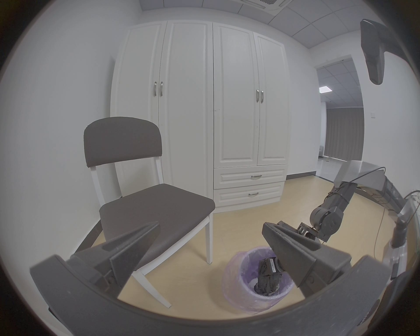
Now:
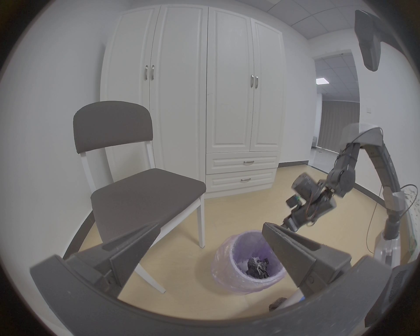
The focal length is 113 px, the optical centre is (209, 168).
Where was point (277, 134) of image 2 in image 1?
[283, 147]
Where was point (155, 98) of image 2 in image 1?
[164, 114]
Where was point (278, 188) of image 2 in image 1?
[287, 201]
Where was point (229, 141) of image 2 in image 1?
[237, 156]
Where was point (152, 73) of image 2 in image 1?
[160, 90]
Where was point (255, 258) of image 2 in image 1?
[264, 275]
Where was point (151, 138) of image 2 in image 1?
[160, 154]
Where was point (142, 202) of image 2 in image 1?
[152, 219]
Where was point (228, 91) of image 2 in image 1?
[235, 106]
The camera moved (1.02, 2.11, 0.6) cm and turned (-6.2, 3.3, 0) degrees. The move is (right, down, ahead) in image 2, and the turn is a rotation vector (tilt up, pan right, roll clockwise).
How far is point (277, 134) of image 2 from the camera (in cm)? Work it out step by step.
Match in image 1: (283, 147)
Lens distortion: too large to triangulate
Depth ≈ 98.4 cm
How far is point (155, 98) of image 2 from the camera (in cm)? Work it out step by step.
Match in image 1: (164, 114)
Lens distortion: too large to triangulate
Depth ≈ 65.3 cm
